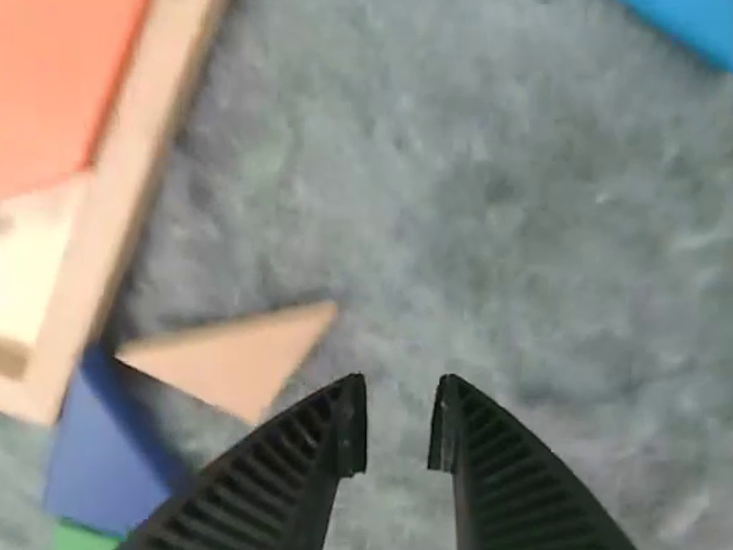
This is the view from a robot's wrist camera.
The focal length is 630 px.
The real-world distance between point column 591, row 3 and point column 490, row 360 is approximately 79 millimetres.
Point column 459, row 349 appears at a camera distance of 149 millimetres.
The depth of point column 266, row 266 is 144 millimetres.
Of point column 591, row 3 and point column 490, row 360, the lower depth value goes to point column 591, row 3.
